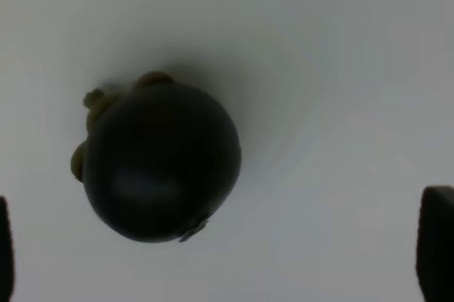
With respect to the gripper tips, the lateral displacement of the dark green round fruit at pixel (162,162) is 1.7 cm left.
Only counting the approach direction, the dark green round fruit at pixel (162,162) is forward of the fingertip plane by 8.5 cm.
